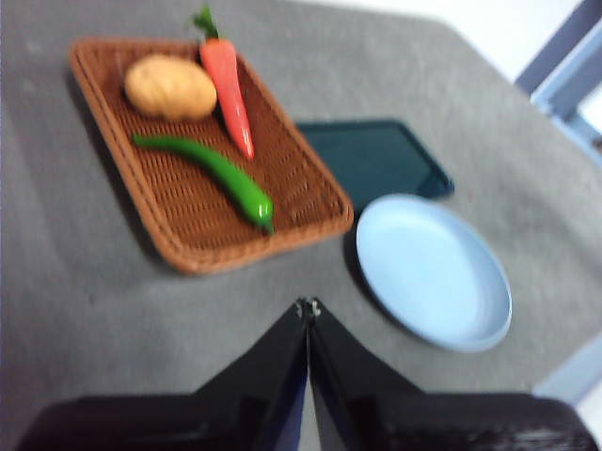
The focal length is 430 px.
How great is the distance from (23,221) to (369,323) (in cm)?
31.7

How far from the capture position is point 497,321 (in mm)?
475

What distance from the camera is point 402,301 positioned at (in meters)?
0.455

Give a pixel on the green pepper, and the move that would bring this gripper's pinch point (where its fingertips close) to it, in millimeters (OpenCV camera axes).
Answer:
[213,172], offset (-93, -80, 292)

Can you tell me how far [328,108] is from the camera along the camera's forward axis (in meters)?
0.627

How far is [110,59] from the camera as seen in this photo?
17.28 inches

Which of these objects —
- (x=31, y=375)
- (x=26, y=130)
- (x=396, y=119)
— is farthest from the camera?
(x=396, y=119)

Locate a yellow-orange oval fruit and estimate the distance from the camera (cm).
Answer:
(170, 87), 43.1 cm

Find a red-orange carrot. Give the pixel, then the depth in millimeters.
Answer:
[228,91], 474 millimeters

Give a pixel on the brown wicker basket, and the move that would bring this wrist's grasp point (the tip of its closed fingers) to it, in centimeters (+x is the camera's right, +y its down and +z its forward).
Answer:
(180, 211), offset (-12.1, -4.0, 27.2)

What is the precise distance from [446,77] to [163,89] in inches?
24.85

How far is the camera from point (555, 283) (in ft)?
1.915

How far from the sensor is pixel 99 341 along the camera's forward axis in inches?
12.45

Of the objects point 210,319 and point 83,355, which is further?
point 210,319

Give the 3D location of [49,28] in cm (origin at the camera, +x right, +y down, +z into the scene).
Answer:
(-30.5, -23.3, 50.4)

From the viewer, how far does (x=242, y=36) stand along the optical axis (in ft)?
2.173

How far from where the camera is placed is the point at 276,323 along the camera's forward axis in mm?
110

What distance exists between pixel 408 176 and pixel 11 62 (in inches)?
19.16

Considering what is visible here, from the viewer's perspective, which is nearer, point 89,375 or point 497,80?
point 89,375

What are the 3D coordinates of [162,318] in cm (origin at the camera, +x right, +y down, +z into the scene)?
(-11.7, 7.5, 34.5)

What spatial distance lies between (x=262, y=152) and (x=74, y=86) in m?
0.211
